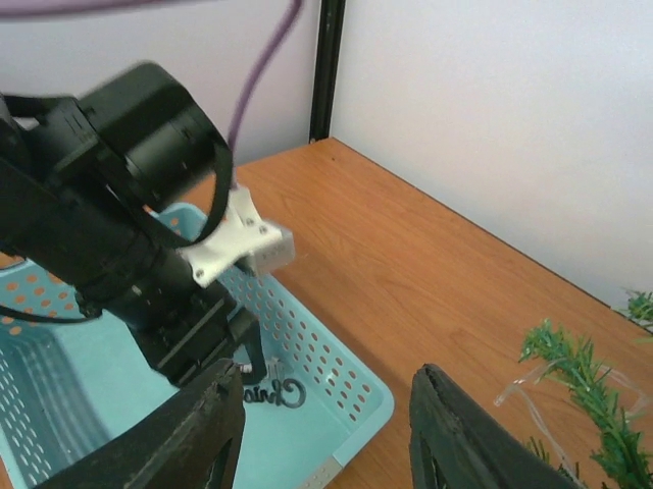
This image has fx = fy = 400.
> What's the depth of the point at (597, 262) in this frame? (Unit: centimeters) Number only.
51.5
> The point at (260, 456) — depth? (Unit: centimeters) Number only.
32.3
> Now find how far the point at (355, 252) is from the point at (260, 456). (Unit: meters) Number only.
0.276
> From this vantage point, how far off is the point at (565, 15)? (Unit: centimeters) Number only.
44.1
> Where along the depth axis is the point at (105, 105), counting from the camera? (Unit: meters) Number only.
0.209
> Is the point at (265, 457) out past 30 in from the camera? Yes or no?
No.
